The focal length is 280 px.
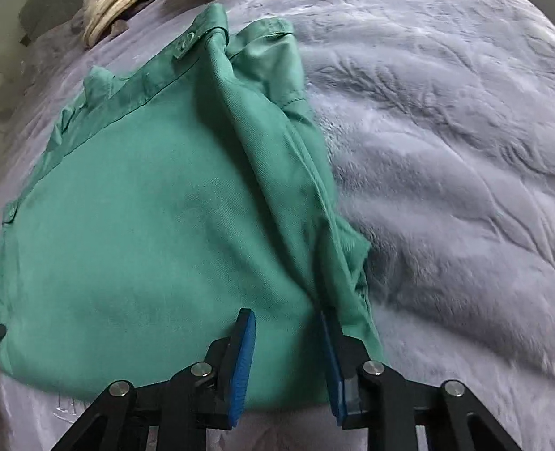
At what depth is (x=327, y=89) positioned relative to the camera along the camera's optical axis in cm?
17.0

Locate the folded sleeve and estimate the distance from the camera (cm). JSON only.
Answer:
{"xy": [315, 193], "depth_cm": 11.9}

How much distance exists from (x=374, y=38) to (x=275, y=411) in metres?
0.27

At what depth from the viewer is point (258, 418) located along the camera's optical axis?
110 mm

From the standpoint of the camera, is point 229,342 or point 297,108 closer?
point 229,342

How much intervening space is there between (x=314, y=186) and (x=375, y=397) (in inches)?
3.44

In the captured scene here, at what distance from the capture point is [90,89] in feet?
0.80

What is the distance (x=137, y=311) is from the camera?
5.04 inches

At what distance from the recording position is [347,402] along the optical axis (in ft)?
0.21

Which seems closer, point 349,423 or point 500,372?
point 349,423

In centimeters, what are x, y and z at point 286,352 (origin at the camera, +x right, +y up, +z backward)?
(0.4, -5.6, -11.2)

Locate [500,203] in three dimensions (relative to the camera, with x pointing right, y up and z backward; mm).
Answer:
(115, 14, -107)

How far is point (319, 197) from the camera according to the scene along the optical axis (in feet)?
0.39

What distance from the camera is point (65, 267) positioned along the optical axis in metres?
0.14

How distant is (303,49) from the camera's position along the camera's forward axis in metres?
0.20

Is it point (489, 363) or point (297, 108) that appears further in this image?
point (297, 108)

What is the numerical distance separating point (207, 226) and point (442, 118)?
147mm

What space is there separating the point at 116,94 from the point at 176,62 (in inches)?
3.34
